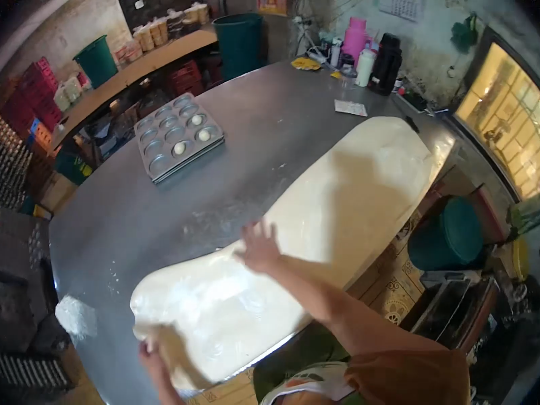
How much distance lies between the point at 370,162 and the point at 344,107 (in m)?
0.380

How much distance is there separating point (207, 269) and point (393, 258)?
138.0cm

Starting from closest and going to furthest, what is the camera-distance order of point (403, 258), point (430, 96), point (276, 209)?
point (276, 209) → point (430, 96) → point (403, 258)

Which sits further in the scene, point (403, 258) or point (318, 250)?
point (403, 258)

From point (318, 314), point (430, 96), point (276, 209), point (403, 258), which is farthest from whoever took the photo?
point (403, 258)

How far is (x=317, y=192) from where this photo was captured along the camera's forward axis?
69.3 cm

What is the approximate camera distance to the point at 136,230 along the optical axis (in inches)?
25.74

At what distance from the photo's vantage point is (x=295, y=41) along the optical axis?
49.58 inches

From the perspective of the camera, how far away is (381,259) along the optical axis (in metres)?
1.348

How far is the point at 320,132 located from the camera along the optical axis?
114.4 centimetres

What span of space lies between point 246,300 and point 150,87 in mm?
2774

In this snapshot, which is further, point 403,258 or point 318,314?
point 403,258

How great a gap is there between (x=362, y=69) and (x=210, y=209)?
3.404 ft

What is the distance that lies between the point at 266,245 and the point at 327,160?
383 millimetres

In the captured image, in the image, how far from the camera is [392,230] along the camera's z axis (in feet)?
2.141

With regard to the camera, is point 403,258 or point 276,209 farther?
point 403,258

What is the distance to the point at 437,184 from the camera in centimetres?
126.9

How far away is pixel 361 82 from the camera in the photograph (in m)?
0.938

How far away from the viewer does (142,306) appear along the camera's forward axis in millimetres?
523

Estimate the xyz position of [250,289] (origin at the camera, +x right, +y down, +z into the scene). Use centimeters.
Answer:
(-5.6, 25.1, 56.2)

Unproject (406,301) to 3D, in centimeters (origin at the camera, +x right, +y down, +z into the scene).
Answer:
(106.9, 77.4, 122.9)

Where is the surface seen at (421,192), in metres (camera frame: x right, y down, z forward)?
(0.630, -0.043, 0.698)

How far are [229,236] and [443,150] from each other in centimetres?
120.7
